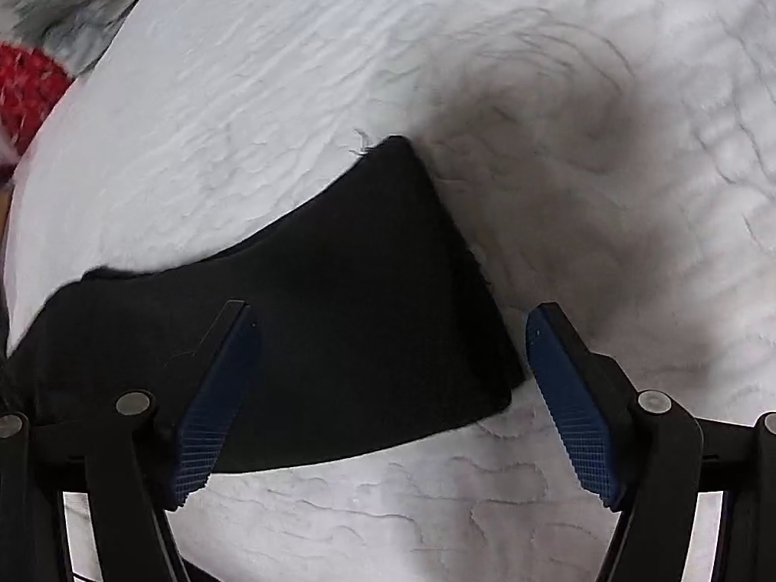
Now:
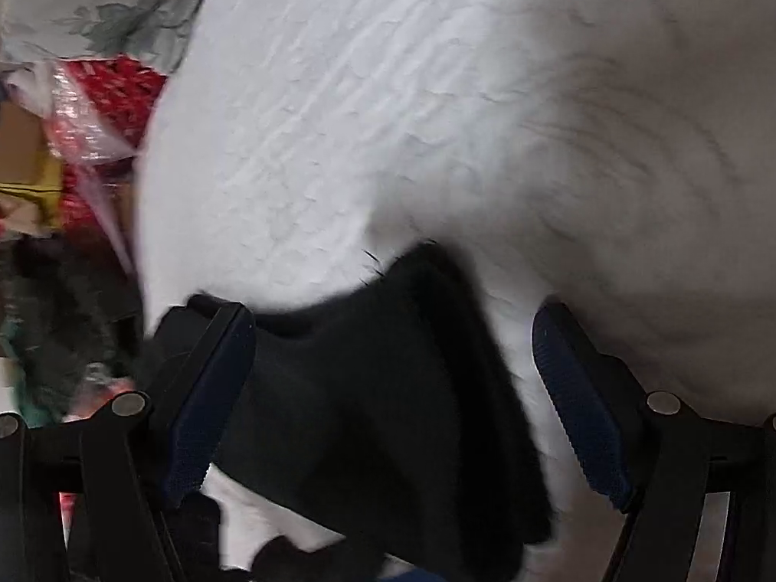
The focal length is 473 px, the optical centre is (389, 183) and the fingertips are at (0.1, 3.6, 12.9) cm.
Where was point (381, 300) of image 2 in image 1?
[367, 177]
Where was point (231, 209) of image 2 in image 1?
[158, 171]
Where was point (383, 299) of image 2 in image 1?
[370, 175]
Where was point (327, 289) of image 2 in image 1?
[270, 218]
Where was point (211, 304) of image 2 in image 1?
[117, 275]
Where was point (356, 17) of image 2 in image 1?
out of view
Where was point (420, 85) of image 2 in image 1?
[392, 36]
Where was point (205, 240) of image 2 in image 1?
[115, 211]
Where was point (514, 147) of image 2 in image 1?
[471, 68]
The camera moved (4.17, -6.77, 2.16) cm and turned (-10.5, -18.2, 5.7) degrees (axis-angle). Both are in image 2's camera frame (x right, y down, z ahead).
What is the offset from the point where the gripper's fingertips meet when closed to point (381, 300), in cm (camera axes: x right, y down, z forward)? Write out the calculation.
Match in image 1: (367, 177)
Lens distortion: small
With the camera's turn undone = (367, 177) rotated by (10.5, 18.2, -5.7) degrees = (517, 81)
Parallax in y = 81 − 300 = -219 px
Pixels from centre = 81 − 183 = -102 px
Depth = (focal length × move down − pixels from centre × move ahead) / parallax = (473 × (-6.77) − (-102) × 2.16) / (-219) = (-3202.21 − (-220.32)) / (-219) = -2981.89 / (-219) = 13.6 cm
Right of the camera = (x − centre x) × depth / focal length = (381 − 389) × 13.6 / 473 = -0.2 cm
Down from the camera = (y − centre y) × depth / focal length = (300 − 183) × 13.6 / 473 = 3.4 cm
Offset = (right, down, depth) − fingertips = (-0.2, 3.4, 13.6) − (0.1, 3.6, 12.9) = (-0.3, -0.2, 0.7) cm
Between the fingers? maybe
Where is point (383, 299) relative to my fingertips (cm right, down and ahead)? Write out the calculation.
Match in image 1: (370, 175)
Lens distortion: small
With the camera's turn undone = (370, 175) rotated by (10.5, 18.2, -5.7) degrees = (520, 79)
Parallax in y = 79 − 299 = -220 px
Pixels from centre = 79 − 183 = -104 px
Depth = (focal length × move down − pixels from centre × move ahead) / parallax = (473 × (-6.77) − (-104) × 2.16) / (-220) = (-3202.21 − (-224.64)) / (-220) = -2977.57 / (-220) = 13.5 cm
Right of the camera = (x − centre x) × depth / focal length = (383 − 389) × 13.5 / 473 = -0.2 cm
Down from the camera = (y − centre y) × depth / focal length = (299 − 183) × 13.5 / 473 = 3.3 cm
Offset = (right, down, depth) − fingertips = (-0.2, 3.3, 13.5) − (0.1, 3.6, 12.9) = (-0.3, -0.3, 0.6) cm
Between the fingers? maybe
